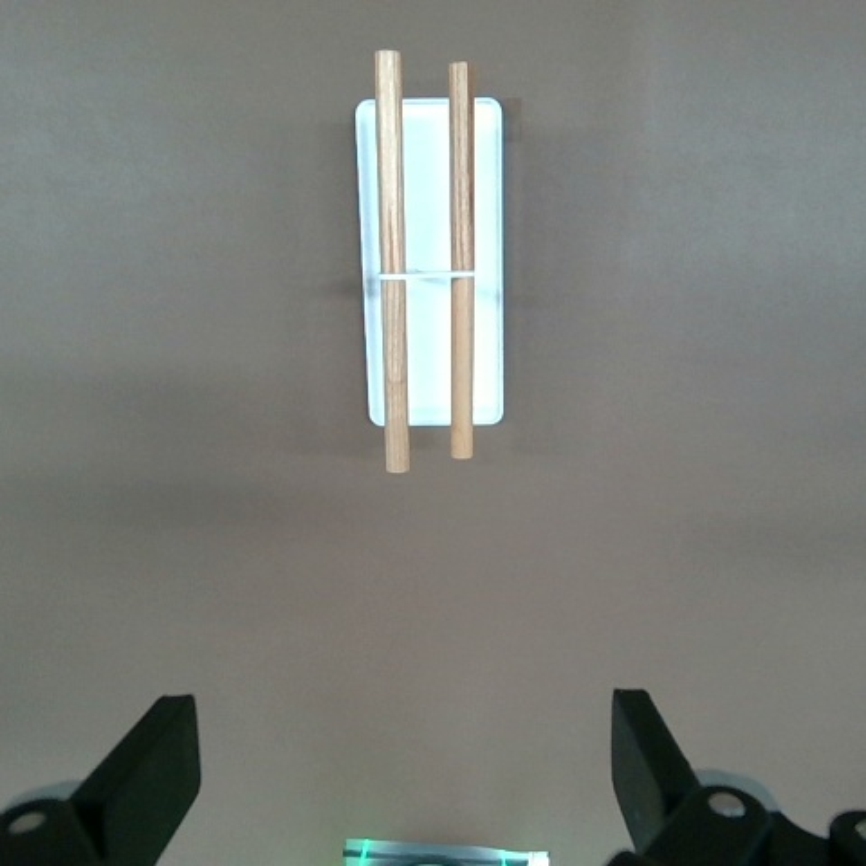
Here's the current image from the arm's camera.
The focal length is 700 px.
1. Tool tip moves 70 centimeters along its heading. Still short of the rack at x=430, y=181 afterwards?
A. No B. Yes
A.
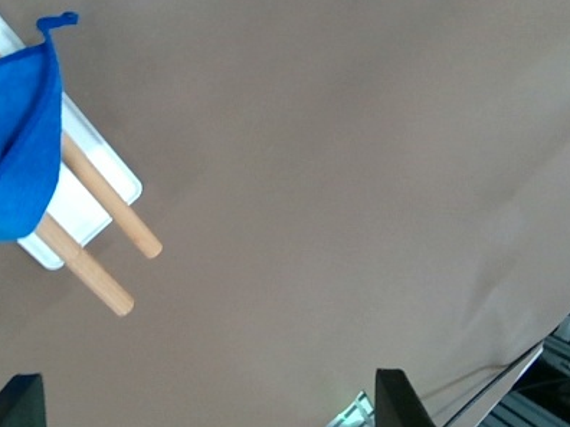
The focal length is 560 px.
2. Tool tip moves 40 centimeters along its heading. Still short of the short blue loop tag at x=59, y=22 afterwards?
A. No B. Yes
A.
